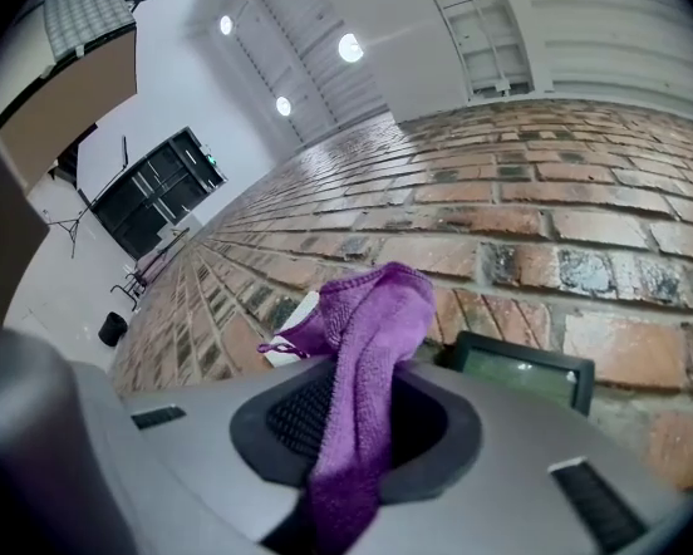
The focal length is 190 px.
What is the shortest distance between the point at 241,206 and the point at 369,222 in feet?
5.618

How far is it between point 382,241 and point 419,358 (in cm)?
15.1

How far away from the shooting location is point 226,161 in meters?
4.253

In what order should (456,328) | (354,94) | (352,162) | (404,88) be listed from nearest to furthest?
(456,328)
(352,162)
(404,88)
(354,94)

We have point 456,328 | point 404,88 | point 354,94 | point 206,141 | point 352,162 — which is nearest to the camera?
point 456,328

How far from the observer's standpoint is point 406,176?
332 mm

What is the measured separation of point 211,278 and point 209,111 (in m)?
6.379

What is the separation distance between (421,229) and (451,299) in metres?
0.106

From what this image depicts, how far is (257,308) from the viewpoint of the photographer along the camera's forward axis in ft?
0.911

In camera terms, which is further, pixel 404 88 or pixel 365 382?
pixel 404 88

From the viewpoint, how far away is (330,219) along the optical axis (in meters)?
0.360

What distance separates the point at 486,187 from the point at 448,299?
18.2 cm

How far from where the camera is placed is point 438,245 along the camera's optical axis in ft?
0.606

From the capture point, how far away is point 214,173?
4200mm

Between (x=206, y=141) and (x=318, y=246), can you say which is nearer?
(x=318, y=246)

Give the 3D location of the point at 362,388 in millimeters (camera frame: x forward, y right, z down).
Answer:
(87, 7, 55)

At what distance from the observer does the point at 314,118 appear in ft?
13.443

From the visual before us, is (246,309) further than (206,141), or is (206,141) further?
(206,141)

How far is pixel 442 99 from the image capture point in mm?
626

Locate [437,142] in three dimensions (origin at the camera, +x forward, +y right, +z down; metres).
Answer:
(0.389, 0.233, -0.347)

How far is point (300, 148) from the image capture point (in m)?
5.037

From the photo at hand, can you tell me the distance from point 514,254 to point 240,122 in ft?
21.842

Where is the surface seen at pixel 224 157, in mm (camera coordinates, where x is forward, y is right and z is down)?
(4184, -3436, -3223)
